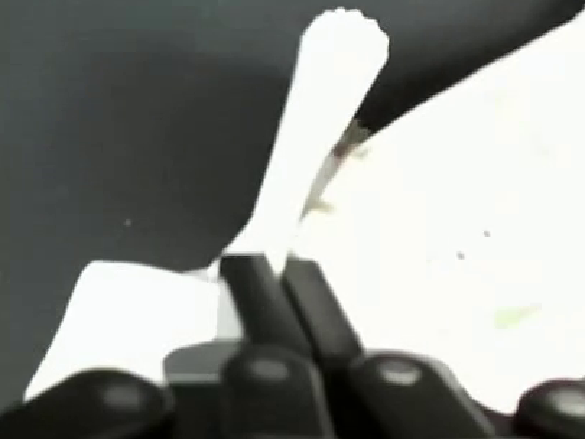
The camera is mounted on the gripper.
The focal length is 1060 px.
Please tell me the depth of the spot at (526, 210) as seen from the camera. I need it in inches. 8.6 inches
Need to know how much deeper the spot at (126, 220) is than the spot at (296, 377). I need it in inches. 4.6 inches
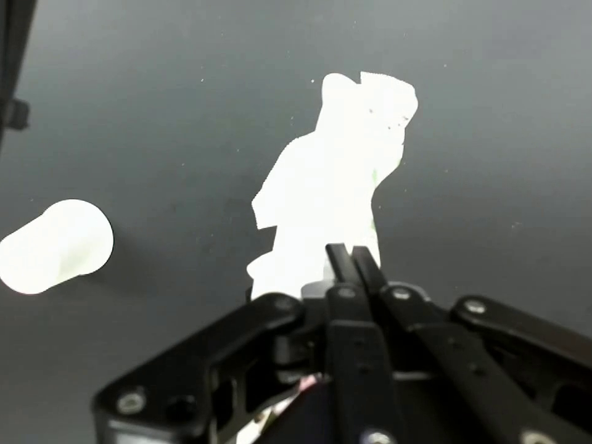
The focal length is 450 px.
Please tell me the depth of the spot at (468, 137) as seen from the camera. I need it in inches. 20.6 inches
